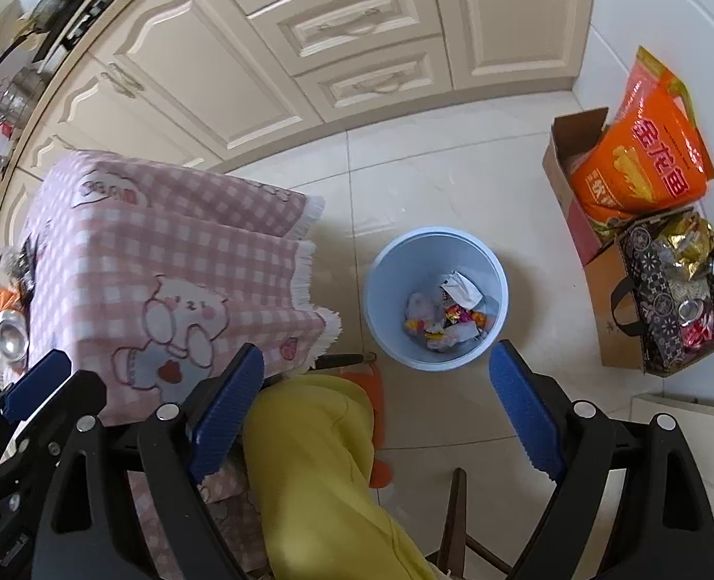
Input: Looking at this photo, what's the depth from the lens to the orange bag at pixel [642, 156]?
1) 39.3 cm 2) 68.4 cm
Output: 1)
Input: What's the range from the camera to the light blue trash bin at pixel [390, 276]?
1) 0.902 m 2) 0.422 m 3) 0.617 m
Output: 3)
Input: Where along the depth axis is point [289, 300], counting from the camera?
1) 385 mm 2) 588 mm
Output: 1)
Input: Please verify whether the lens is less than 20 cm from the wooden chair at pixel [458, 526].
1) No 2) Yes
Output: 1)
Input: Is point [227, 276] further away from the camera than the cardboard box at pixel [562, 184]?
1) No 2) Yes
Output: 1)
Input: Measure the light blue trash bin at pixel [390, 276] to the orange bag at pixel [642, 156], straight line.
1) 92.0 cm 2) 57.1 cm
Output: 2)
